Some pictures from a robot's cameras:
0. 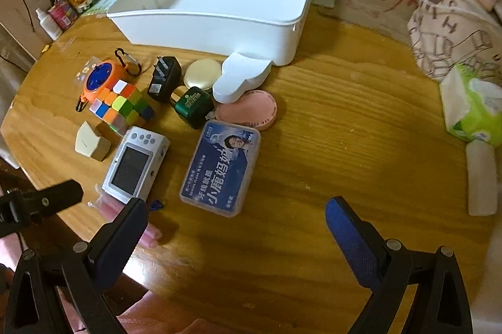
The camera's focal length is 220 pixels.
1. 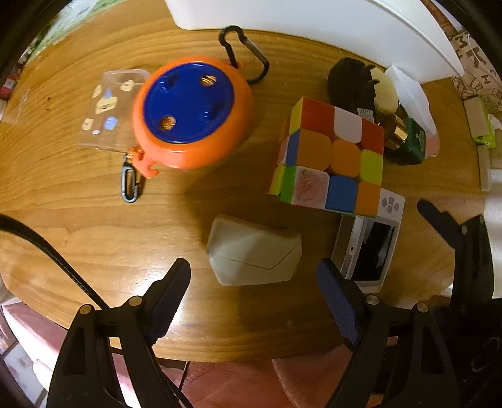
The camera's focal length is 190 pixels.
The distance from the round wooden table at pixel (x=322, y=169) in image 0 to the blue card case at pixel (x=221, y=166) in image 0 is 12.5cm.
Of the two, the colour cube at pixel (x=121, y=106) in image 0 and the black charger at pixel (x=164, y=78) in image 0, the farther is the black charger.
